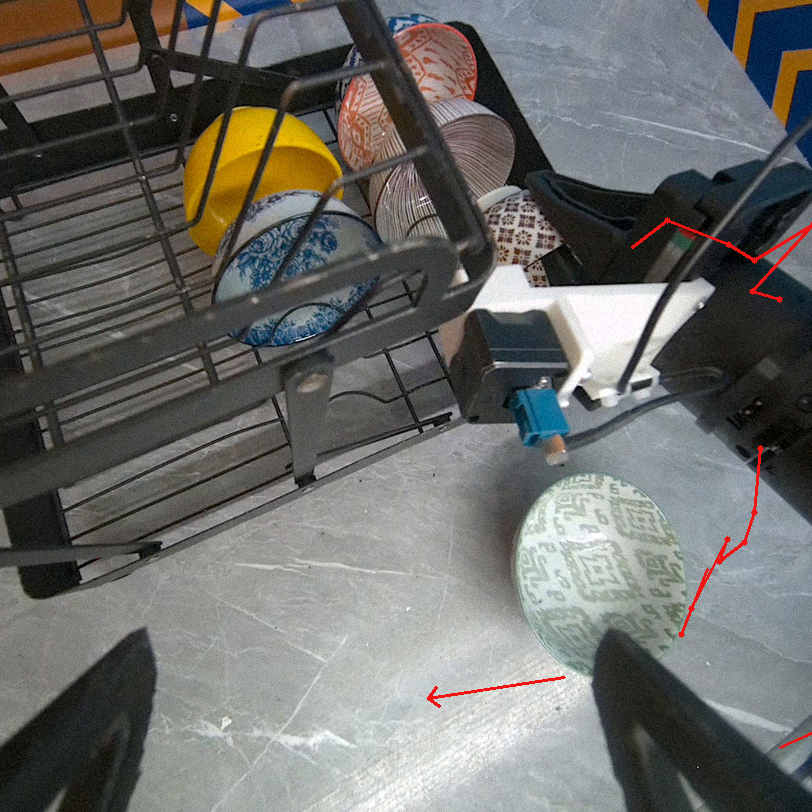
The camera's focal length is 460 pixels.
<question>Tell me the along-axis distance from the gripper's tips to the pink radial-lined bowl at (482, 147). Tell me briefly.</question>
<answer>31.9 centimetres forward.</answer>
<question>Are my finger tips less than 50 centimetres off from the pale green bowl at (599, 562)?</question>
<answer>yep</answer>
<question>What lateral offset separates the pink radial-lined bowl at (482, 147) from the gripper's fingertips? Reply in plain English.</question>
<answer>8.2 centimetres right to line up with the pink radial-lined bowl at (482, 147).</answer>
